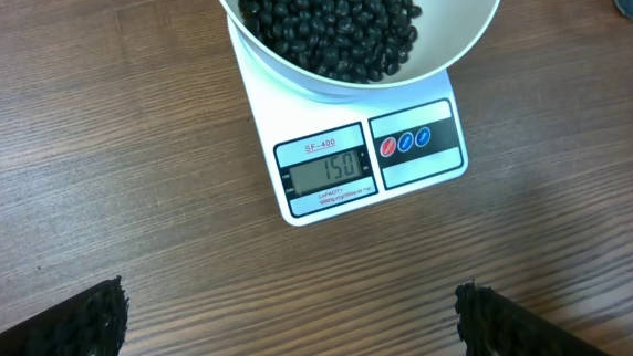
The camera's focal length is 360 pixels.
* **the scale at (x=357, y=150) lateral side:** Right
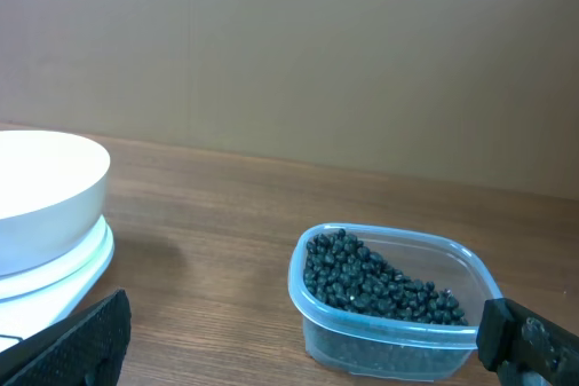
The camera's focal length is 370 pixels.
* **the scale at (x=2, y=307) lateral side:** Left
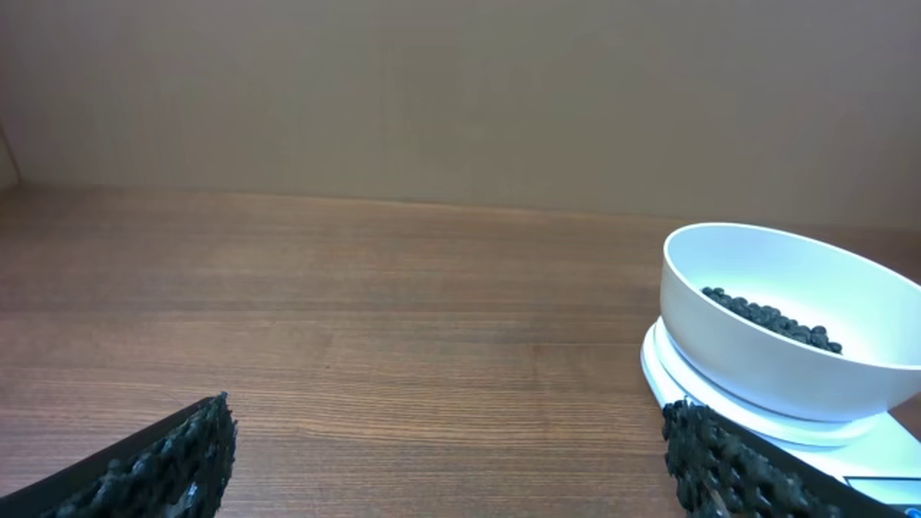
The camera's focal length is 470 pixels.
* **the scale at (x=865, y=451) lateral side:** Right
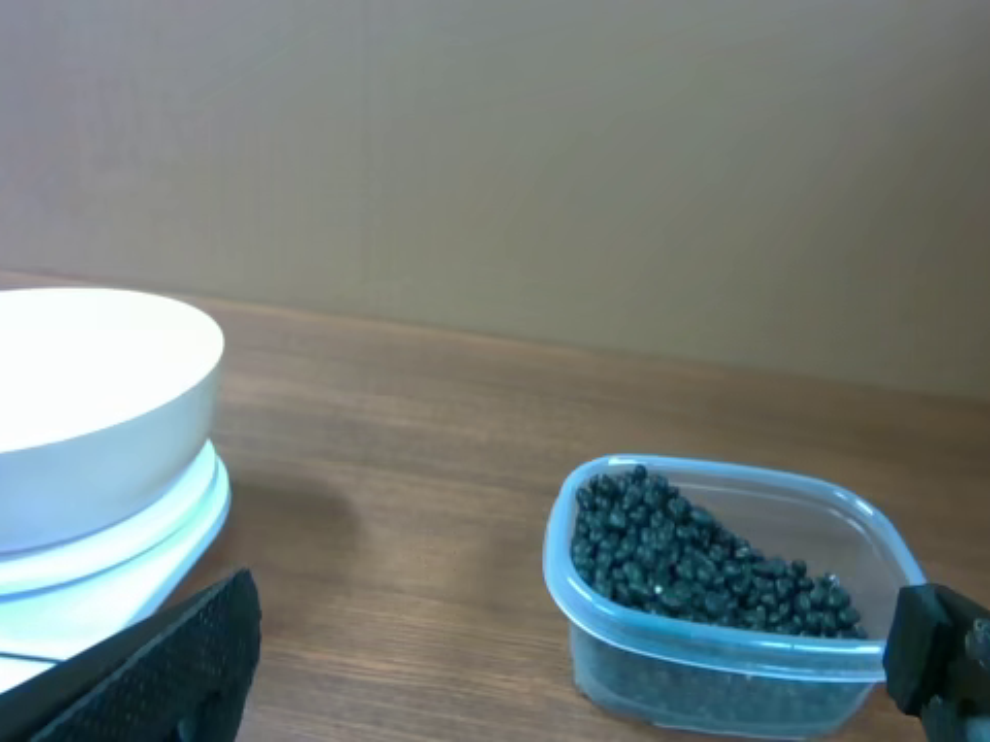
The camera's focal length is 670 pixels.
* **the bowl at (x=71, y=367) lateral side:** Left
